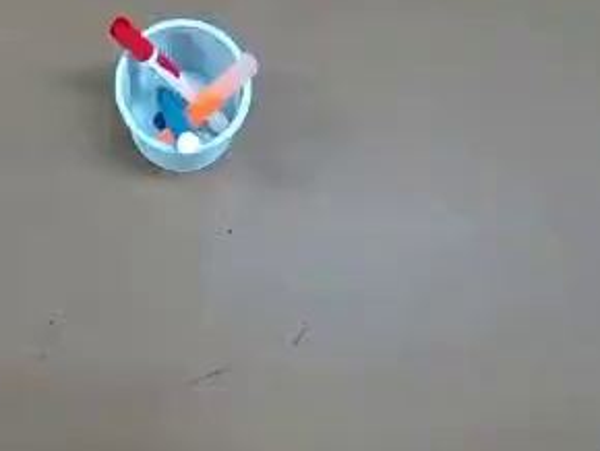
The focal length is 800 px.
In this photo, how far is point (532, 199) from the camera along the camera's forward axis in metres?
0.665

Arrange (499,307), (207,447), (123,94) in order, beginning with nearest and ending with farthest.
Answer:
(123,94)
(207,447)
(499,307)

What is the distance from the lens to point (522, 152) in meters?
0.668

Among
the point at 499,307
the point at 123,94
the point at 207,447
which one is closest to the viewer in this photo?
the point at 123,94

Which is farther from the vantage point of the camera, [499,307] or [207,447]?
[499,307]

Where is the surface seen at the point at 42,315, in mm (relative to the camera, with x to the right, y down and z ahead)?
(-199, 70, 608)

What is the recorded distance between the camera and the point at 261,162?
64.1 centimetres

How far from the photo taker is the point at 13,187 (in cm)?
61.6

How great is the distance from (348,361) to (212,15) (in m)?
0.295

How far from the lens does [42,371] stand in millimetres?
604

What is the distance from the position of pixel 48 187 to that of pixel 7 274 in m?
0.074

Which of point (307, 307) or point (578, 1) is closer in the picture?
point (307, 307)

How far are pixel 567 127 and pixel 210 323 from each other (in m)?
0.334

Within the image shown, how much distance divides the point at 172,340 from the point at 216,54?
0.716ft

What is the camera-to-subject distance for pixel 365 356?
0.636 m

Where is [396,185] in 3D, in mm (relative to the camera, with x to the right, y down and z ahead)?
(77, -31, 652)

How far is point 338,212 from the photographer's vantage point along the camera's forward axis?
0.645m

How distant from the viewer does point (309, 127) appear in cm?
64.9

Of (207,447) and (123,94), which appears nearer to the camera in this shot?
(123,94)

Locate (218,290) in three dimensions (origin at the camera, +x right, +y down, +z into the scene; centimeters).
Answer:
(-6.5, 5.2, 62.7)

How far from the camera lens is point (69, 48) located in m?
0.632

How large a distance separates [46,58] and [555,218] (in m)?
0.426

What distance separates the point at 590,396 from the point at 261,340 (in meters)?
0.274
